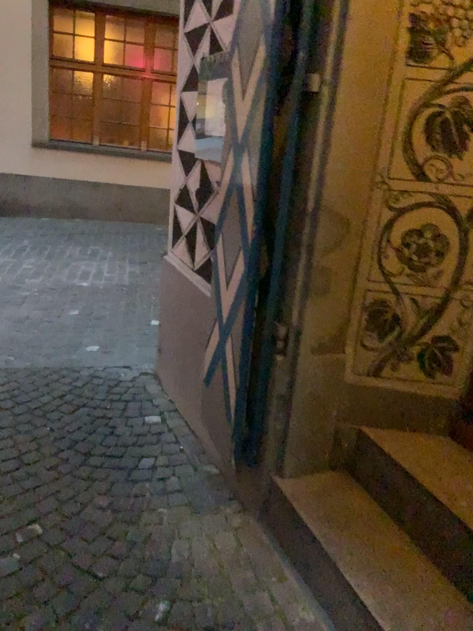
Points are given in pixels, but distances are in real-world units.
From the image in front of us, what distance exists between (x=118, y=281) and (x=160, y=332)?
2.11 metres

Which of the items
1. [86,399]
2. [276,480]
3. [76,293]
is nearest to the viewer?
[276,480]

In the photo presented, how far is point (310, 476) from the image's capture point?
1.84 meters

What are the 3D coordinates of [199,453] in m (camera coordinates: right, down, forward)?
(-0.16, 0.63, 2.29)

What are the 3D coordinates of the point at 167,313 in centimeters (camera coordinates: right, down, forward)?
(-37, 2, 286)

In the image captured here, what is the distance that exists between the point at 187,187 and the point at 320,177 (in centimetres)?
119

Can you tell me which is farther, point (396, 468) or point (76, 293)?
point (76, 293)

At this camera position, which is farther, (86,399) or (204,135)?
(86,399)

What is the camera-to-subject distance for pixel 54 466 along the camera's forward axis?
2.17m

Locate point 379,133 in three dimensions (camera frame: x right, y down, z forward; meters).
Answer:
(0.42, -0.51, 1.52)

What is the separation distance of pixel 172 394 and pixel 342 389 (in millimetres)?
1225

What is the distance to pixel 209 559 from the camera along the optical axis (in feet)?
5.53

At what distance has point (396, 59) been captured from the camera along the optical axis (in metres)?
1.47

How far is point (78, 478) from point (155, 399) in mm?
741

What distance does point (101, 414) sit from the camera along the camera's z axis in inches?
103

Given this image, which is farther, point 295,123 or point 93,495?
point 93,495

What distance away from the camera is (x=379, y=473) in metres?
1.72

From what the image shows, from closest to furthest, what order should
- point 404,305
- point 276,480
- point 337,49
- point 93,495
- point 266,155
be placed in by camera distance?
point 337,49 → point 266,155 → point 404,305 → point 276,480 → point 93,495

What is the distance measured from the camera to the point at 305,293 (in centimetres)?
163

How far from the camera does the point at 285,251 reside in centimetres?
162

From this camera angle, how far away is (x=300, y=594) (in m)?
1.56

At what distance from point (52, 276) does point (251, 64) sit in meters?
3.87

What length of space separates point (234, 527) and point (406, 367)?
81 centimetres
